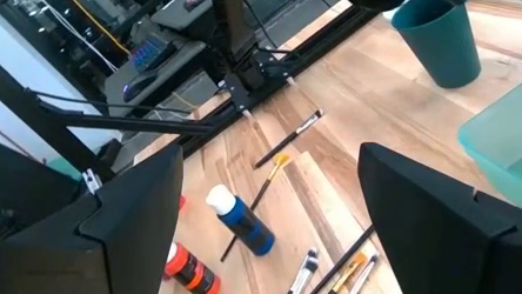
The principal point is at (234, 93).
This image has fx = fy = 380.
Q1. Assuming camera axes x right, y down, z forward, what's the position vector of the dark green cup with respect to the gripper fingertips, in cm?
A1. (21.0, -8.4, 31.3)

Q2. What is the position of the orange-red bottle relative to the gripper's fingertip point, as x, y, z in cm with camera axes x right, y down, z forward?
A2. (-7.1, 18.7, 32.6)

